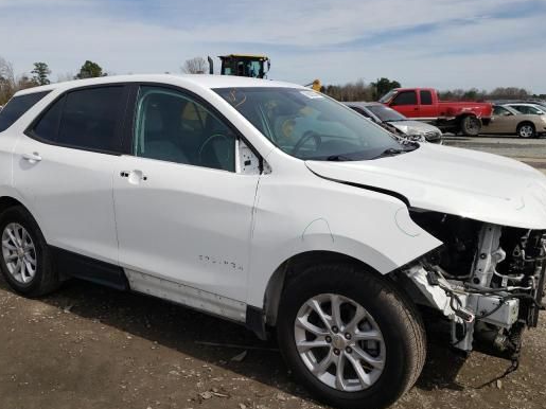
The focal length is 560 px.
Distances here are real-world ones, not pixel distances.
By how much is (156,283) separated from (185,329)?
22.9 inches

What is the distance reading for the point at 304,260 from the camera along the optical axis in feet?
10.1

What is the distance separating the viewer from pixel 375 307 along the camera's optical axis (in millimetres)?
2836

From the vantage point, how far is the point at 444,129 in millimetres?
23278

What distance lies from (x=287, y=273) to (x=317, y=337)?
391 millimetres

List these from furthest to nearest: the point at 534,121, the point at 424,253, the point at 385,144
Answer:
the point at 534,121, the point at 385,144, the point at 424,253

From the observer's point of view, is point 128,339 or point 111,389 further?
point 128,339

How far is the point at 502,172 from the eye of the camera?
3.50 m

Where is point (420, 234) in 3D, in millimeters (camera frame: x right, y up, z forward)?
(713, -147, 2740)

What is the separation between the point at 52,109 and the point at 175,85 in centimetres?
131

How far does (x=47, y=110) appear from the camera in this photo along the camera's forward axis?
14.6 ft

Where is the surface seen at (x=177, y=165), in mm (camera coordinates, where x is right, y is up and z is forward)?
(-600, 243, 3541)

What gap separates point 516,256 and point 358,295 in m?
0.86

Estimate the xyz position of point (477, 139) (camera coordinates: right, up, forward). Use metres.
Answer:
(8.27, 2.63, 23.06)

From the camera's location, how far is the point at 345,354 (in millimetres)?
3020

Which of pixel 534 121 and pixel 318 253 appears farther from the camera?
pixel 534 121

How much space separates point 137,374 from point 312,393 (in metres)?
1.11

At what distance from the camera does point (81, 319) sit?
4.30 m

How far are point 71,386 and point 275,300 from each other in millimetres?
1327

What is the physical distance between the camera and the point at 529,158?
50.6ft

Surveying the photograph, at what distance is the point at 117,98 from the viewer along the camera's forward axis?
3996 mm

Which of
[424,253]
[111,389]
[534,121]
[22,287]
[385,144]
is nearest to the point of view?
[424,253]

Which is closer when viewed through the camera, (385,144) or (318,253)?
(318,253)
